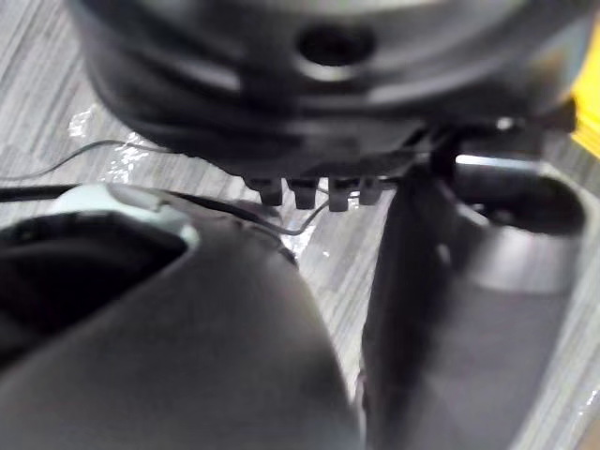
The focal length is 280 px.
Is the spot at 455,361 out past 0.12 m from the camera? nope
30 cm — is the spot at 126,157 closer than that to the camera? nope
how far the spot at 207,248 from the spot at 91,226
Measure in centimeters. approx 3.6 cm
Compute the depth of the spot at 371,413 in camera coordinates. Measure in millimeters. It's about 67 mm away.
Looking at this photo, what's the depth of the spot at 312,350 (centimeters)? Its depth is about 8.5 cm.
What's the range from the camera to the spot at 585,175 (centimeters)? Close to 72.9 cm.
